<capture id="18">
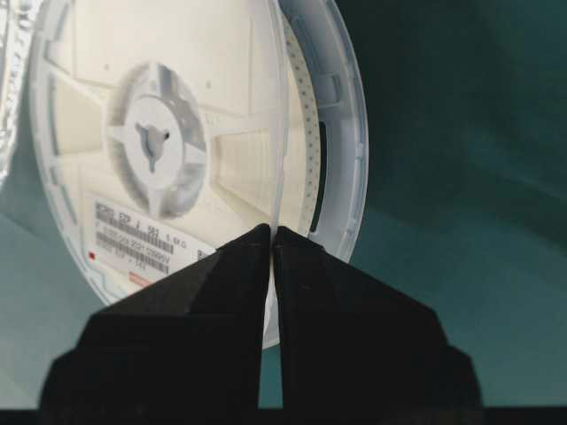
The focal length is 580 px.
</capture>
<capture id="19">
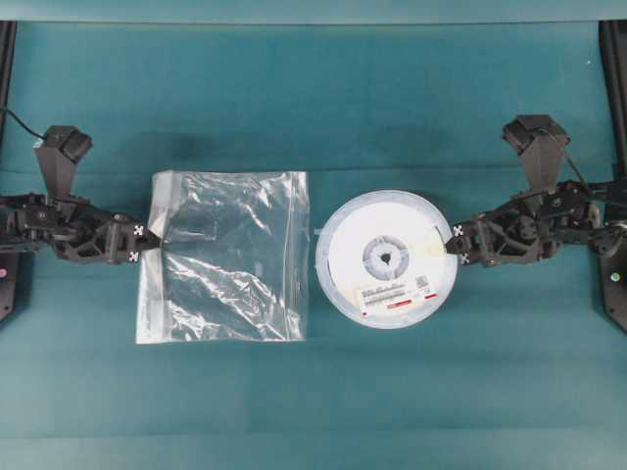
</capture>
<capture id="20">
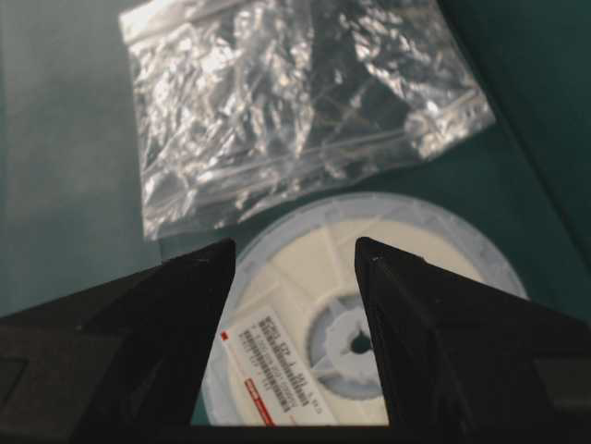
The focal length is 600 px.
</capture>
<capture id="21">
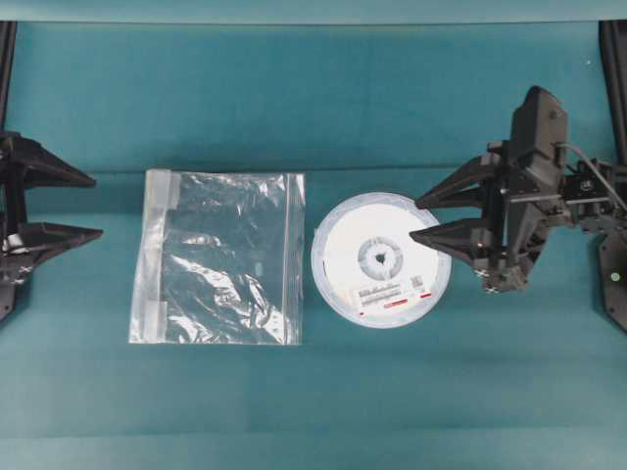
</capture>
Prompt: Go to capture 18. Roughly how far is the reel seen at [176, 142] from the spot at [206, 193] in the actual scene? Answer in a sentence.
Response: The distance is about 2.2 centimetres.

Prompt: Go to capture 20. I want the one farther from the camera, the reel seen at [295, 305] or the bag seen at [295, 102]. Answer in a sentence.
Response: The bag is deeper.

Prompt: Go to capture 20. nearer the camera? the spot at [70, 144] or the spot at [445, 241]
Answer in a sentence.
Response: The spot at [445, 241] is nearer the lens.

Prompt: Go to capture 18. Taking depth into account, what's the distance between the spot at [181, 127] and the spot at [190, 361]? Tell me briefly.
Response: Best guess: 13.6 centimetres.

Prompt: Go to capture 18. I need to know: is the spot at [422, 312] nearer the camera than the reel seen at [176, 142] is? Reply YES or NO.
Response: YES

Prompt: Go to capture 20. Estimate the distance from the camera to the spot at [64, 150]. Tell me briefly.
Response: 42.2 centimetres from the camera.

